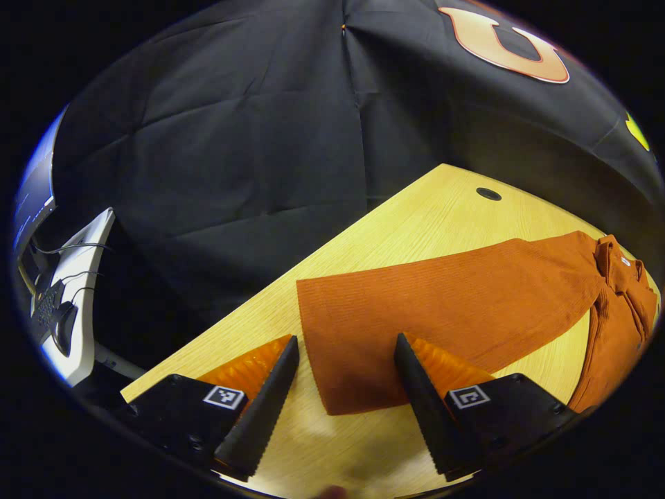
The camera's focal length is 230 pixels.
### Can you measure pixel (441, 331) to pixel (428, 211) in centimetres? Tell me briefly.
Roughly 20.9cm in a straight line.

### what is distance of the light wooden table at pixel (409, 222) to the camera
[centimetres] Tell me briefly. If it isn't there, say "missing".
Somewhere near 27.6cm.

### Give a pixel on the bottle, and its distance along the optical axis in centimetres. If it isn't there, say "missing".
missing

